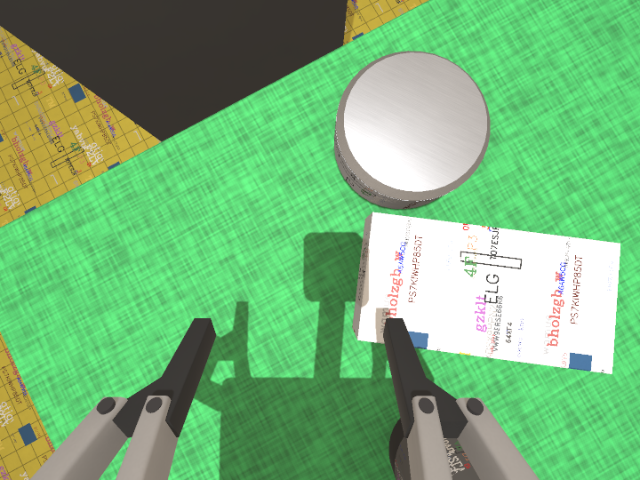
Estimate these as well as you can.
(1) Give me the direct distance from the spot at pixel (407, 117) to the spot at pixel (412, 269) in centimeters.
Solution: 8.2
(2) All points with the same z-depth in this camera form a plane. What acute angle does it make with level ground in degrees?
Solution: 4
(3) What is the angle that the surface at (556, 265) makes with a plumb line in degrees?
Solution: 90
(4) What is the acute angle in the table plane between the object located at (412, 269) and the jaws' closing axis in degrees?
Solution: 7
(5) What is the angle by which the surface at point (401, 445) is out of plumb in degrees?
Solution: 1
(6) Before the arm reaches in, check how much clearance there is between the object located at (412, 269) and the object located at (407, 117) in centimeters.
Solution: 0.8
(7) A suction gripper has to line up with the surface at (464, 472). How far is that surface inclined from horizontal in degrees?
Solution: 90
